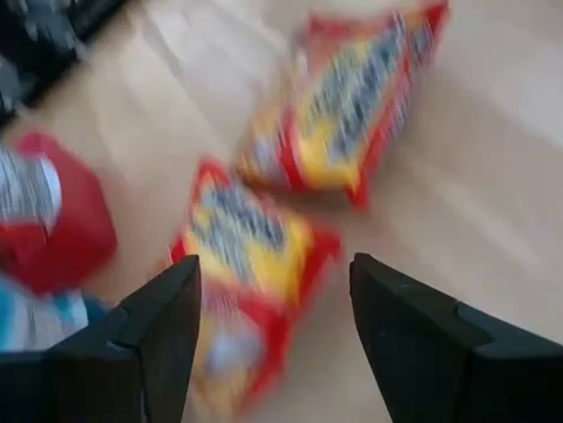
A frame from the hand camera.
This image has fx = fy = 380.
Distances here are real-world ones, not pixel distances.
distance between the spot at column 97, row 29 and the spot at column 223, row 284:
414 millimeters
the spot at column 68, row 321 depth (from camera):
192 millimeters
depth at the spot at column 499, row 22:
258 millimeters
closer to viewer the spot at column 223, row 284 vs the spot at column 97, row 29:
The spot at column 223, row 284
